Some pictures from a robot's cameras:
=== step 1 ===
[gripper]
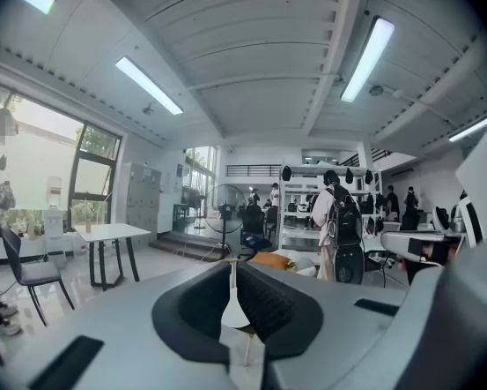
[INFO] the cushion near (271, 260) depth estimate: 1.9 metres.
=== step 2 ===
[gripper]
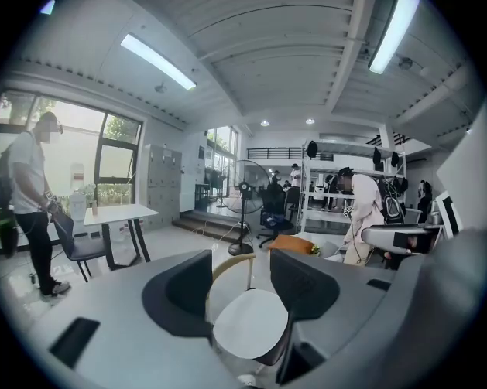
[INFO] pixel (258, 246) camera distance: 2.1 metres.
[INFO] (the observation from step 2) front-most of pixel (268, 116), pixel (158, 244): Pixel (158, 244).
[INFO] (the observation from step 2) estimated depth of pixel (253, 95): 2.0 metres.
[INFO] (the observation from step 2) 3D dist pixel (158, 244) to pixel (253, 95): 3.5 metres.
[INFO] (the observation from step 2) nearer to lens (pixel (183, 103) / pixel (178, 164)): Pixel (183, 103).
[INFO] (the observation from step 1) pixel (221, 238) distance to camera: 3.3 metres.
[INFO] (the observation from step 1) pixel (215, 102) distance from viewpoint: 2.2 metres.
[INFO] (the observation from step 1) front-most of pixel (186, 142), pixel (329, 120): Pixel (329, 120).
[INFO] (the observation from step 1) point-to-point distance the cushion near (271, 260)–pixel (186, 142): 3.6 metres.
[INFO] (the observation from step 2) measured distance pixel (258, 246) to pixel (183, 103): 3.6 metres.
